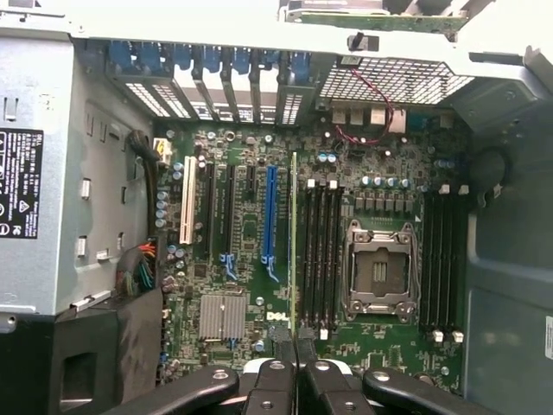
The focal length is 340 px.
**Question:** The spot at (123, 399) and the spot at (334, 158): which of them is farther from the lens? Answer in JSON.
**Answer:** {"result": "spot at (334, 158)"}

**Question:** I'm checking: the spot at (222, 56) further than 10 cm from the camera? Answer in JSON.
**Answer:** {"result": true}

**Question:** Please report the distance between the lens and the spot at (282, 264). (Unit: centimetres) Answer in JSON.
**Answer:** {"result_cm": 34.7}

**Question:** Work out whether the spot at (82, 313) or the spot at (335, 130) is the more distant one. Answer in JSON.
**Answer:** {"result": "spot at (335, 130)"}

